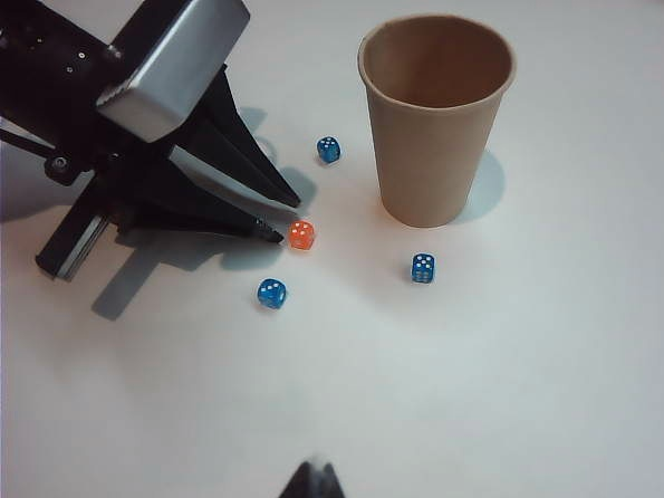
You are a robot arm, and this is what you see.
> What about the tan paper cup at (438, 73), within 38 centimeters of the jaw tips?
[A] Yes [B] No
[A] Yes
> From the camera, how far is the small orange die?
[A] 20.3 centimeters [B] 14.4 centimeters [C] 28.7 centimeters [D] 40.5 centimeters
[C] 28.7 centimeters
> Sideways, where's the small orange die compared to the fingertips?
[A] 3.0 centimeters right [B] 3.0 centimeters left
[B] 3.0 centimeters left
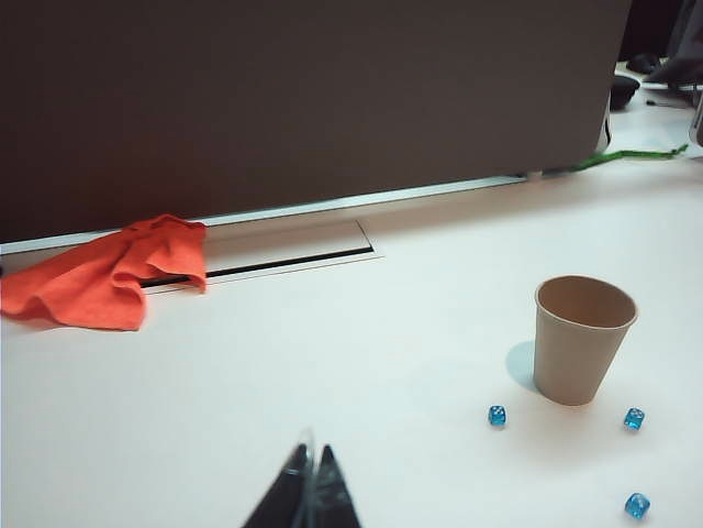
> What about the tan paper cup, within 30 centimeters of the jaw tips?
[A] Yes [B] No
[B] No
